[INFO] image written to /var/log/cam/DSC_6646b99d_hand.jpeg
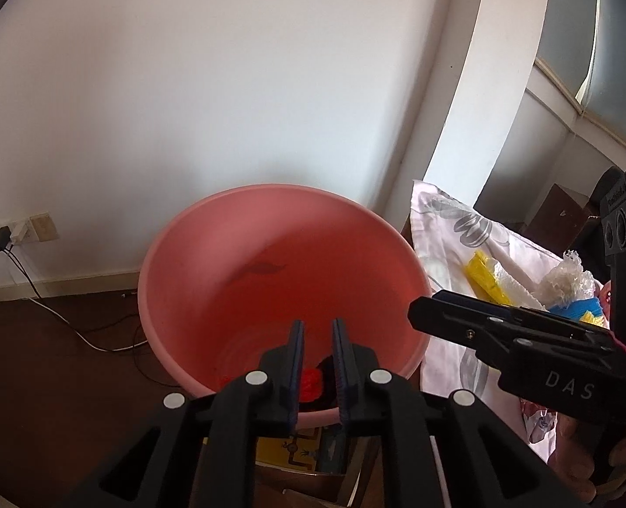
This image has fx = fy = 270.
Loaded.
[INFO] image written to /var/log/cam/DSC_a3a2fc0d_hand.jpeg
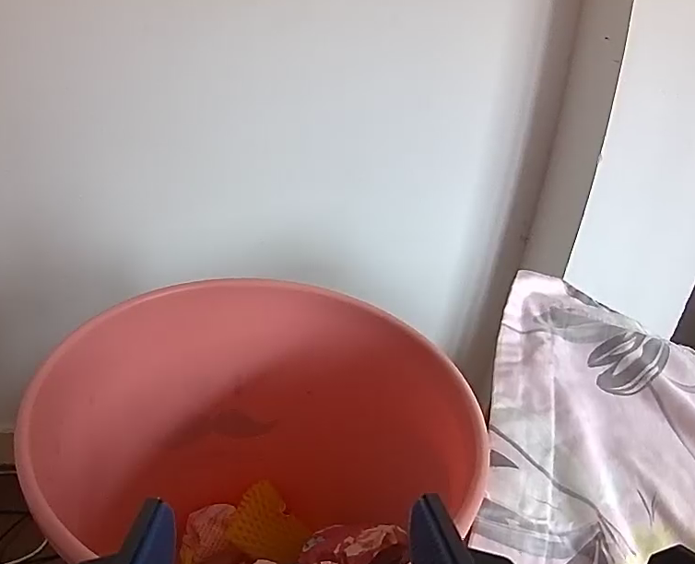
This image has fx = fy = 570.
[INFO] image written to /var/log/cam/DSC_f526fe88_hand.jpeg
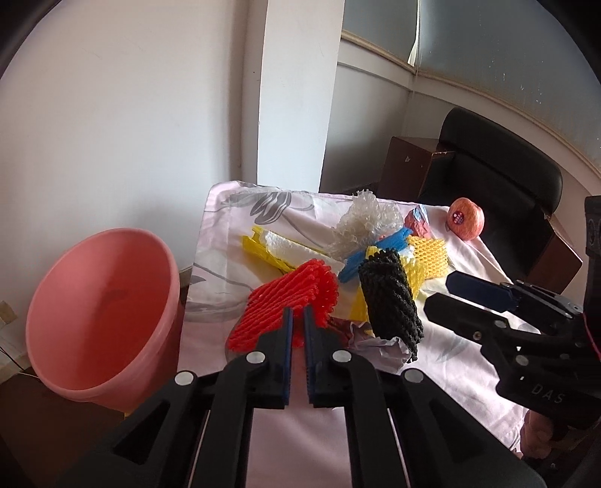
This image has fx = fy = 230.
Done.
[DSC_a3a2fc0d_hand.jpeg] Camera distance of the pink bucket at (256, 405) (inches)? 15.1 inches
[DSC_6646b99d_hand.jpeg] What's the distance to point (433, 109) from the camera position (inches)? 21.4 inches
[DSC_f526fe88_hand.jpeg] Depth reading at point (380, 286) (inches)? 5.8 inches
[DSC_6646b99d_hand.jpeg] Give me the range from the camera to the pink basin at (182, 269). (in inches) 8.8 inches
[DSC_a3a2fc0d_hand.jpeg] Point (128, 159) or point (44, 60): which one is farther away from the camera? point (128, 159)
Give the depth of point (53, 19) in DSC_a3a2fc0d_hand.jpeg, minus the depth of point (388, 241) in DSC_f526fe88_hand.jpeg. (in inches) 11.8 inches
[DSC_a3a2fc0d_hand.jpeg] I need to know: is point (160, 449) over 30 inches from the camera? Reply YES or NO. NO
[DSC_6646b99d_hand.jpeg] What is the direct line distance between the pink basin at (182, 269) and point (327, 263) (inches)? 6.4 inches
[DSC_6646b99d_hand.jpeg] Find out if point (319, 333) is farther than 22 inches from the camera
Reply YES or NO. NO
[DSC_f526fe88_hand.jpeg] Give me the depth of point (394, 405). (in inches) 2.5 inches
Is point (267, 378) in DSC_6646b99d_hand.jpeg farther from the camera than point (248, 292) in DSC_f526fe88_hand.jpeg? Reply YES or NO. NO
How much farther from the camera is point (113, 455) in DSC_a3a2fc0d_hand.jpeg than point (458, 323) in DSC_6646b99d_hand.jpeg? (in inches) 8.1 inches
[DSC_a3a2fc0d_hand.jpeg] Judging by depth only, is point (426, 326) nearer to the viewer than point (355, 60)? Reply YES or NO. NO
